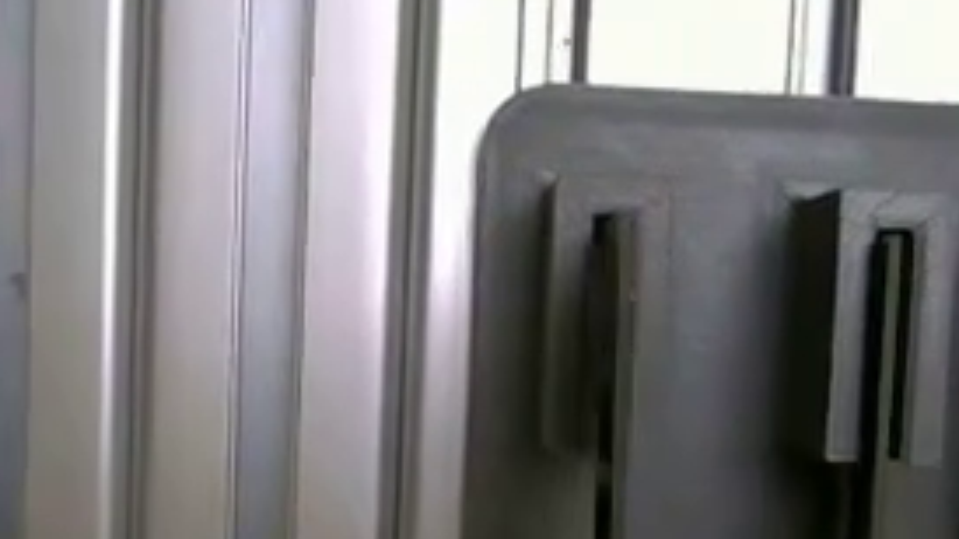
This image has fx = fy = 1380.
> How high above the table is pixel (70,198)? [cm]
It's 0cm up.
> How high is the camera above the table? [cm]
The camera is at 20cm.
